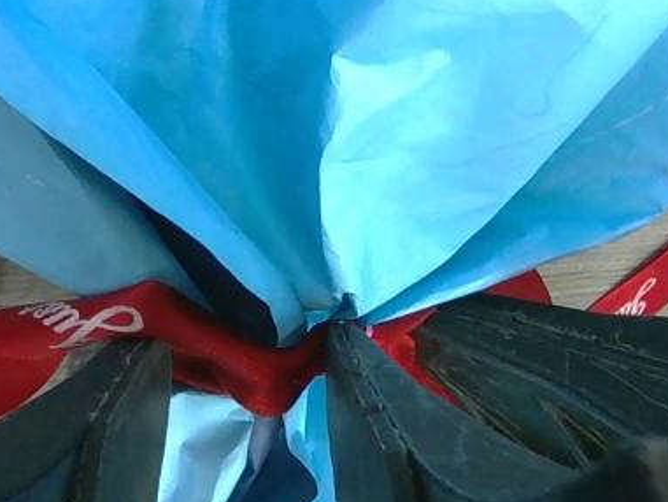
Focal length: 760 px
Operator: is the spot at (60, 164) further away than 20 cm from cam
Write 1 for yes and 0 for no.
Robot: 0
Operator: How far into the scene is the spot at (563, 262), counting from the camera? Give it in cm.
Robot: 25.4 cm
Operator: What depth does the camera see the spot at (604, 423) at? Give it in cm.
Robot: 13.8 cm
